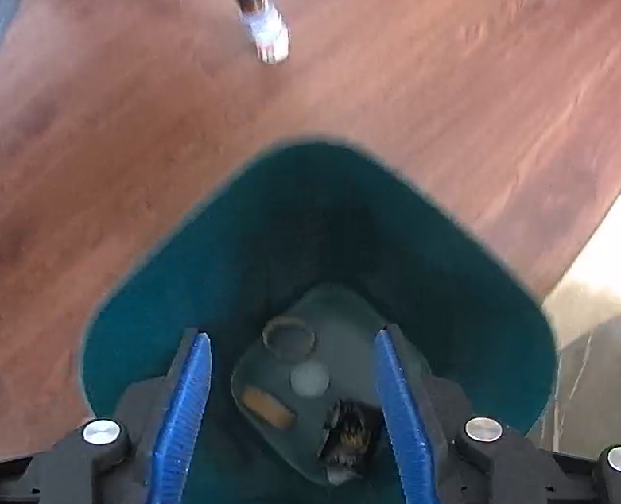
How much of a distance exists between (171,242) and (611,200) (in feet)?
1.804

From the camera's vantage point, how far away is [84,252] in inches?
23.23

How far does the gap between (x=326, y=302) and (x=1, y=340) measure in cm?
43.9

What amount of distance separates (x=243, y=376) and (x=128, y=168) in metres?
0.320

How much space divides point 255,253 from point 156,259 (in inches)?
4.57

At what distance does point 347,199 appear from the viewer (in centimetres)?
34.4

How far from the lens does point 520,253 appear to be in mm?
542

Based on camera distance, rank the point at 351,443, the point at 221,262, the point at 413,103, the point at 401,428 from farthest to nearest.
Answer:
the point at 413,103
the point at 351,443
the point at 221,262
the point at 401,428

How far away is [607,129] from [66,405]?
803 mm

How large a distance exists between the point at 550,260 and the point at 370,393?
264 millimetres

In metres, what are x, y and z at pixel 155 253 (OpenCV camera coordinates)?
(-0.089, 0.002, 0.273)

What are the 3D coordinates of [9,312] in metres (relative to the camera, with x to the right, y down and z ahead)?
(-0.408, 0.090, 0.572)

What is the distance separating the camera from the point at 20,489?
64 mm

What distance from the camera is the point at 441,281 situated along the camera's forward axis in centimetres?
32.9

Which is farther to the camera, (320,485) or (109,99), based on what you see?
(109,99)

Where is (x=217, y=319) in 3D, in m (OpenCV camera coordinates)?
(-0.082, 0.061, 0.426)

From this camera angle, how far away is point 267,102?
635mm

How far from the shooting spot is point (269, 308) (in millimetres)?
510

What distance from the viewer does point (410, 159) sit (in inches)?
23.31

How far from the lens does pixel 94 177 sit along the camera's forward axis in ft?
2.045

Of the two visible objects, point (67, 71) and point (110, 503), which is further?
point (67, 71)

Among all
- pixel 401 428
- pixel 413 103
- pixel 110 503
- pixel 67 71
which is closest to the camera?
pixel 110 503

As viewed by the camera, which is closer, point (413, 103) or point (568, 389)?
point (568, 389)
